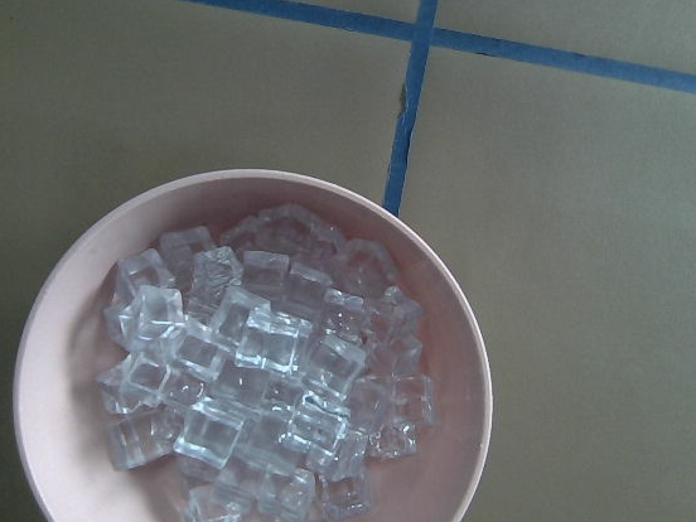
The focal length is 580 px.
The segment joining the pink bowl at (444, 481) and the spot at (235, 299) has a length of 5.1 inches.
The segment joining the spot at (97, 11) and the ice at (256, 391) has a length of 9.2 inches.
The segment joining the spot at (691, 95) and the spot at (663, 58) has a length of 1.1 inches.
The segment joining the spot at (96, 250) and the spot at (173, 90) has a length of 4.9 inches.
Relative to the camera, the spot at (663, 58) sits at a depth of 13.2 inches.
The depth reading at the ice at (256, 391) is 11.1 inches.
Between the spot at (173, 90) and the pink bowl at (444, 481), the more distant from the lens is the spot at (173, 90).
